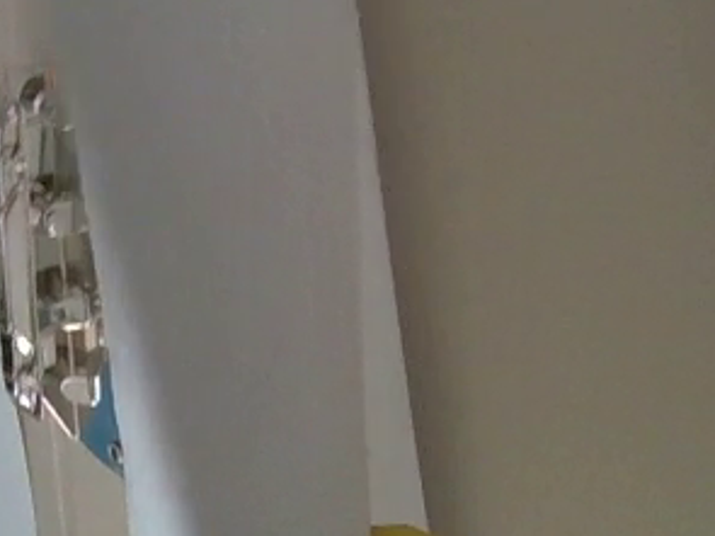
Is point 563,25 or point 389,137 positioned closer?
point 563,25

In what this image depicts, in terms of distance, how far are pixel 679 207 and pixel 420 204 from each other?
42 mm

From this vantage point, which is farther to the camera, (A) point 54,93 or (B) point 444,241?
(A) point 54,93

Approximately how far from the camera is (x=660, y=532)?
0.13 m

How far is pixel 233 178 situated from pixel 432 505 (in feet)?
0.21

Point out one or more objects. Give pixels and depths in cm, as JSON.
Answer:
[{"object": "sheet", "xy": [233, 207], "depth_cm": 13.7}]

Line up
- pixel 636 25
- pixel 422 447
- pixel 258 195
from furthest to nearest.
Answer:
pixel 422 447
pixel 258 195
pixel 636 25

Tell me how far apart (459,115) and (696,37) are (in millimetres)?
36

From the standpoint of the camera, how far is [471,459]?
0.15m

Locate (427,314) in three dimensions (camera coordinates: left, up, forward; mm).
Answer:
(-11, -7, 147)

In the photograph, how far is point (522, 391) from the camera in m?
0.14

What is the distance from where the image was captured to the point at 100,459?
24.4 centimetres

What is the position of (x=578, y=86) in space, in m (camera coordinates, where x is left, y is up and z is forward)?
(-0.027, 0.023, 0.117)

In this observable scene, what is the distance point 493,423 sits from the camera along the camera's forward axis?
0.473 ft

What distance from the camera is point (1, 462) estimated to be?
0.998ft

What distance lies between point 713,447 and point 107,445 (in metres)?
0.16

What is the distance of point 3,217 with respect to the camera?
192 mm

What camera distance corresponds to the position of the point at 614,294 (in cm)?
12.2
